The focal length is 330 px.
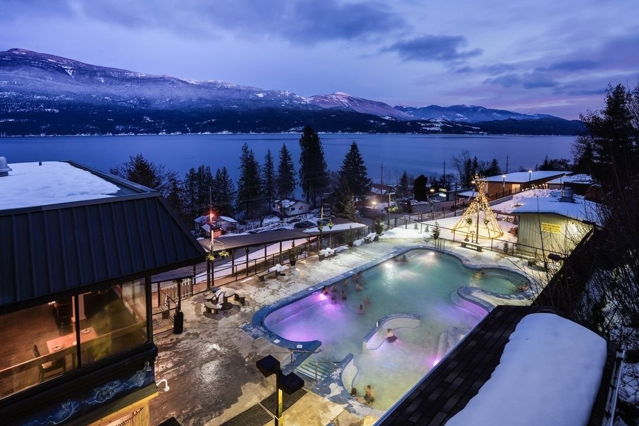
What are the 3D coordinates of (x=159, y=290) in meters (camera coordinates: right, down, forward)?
(-5.99, 2.91, 12.43)

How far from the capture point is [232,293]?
13.7 m

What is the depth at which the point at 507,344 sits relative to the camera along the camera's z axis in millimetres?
5465

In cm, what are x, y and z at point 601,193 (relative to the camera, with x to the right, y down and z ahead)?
(1629, -111, 1920)

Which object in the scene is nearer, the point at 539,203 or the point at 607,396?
the point at 607,396

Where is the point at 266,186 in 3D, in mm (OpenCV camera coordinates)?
(-10064, -5004, 63156)

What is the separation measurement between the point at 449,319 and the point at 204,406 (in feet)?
35.4

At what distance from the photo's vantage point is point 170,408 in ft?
26.0

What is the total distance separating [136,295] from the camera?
584cm

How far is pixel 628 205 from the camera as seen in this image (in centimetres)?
835

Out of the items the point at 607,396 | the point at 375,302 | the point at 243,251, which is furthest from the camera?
the point at 243,251

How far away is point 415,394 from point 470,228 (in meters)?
22.2

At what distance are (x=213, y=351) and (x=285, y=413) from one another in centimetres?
357

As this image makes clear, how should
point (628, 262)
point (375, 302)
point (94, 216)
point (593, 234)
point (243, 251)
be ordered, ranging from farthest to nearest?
1. point (243, 251)
2. point (375, 302)
3. point (593, 234)
4. point (628, 262)
5. point (94, 216)

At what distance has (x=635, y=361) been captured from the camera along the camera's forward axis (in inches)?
288

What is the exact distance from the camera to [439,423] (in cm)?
409

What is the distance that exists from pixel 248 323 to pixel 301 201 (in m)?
46.9

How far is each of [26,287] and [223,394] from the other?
18.6ft

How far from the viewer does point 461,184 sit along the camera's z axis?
73.9 metres

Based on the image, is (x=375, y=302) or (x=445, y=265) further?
(x=445, y=265)

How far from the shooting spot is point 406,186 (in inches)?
3086

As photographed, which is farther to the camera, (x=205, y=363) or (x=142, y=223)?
(x=205, y=363)

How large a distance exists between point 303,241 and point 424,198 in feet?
116
